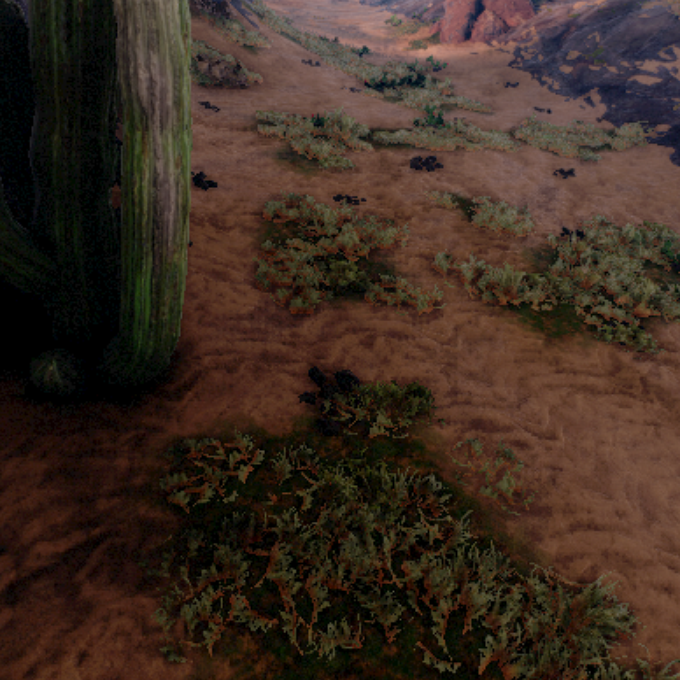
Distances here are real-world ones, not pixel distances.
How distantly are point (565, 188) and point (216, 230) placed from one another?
7.40 m

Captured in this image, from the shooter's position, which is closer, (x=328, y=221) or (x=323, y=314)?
(x=323, y=314)

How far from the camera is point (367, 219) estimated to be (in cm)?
798

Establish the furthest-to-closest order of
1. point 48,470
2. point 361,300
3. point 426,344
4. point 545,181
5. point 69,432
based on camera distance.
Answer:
point 545,181 → point 361,300 → point 426,344 → point 69,432 → point 48,470

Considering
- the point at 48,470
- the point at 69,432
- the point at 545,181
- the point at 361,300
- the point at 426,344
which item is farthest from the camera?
the point at 545,181

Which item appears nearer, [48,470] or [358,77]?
[48,470]

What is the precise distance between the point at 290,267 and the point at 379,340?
1519 mm

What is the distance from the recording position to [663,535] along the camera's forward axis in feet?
13.4

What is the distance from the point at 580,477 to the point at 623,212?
7.52m

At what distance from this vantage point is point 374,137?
11.4 m

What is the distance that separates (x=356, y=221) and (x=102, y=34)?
511 cm

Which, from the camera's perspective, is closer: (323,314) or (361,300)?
(323,314)

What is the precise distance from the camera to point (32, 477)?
355 cm

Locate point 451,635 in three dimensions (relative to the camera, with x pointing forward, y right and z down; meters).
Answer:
(3.23, 0.64, 1.68)

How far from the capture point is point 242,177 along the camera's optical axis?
8572 millimetres

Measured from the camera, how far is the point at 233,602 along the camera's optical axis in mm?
3120

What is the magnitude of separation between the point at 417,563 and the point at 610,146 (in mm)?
13503

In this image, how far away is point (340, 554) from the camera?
3.45 m

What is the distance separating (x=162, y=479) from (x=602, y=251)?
7407mm

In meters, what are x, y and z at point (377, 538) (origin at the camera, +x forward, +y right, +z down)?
(3.67, 0.25, 1.29)

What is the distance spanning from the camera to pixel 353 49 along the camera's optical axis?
66.1 ft

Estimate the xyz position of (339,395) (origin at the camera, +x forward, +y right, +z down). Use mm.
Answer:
(4706, -1, 453)

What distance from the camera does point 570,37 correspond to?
65.2ft
